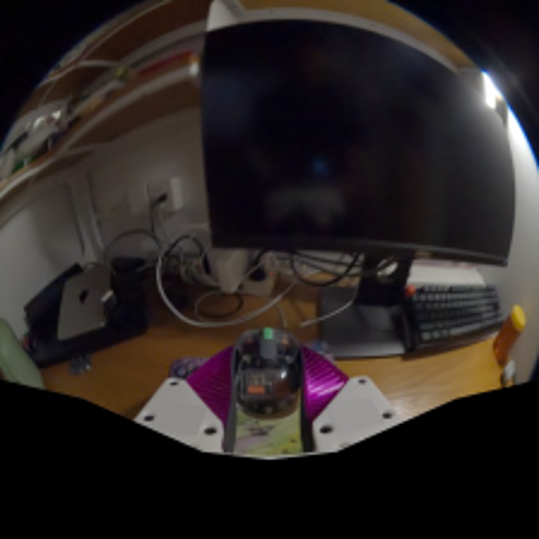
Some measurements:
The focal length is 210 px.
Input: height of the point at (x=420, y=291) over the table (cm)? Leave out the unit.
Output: 7.4
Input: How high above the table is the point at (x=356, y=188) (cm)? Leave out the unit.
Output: 25.7
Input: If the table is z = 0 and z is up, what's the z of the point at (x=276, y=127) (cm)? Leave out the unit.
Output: 32.2
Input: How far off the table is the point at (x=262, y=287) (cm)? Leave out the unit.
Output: 1.8
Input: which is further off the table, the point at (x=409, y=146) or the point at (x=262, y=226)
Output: point at (x=409, y=146)
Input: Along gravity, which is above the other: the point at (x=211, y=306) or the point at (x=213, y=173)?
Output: point at (x=213, y=173)
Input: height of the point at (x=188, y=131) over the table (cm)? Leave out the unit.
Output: 37.3
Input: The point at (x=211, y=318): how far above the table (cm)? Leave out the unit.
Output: 0.0
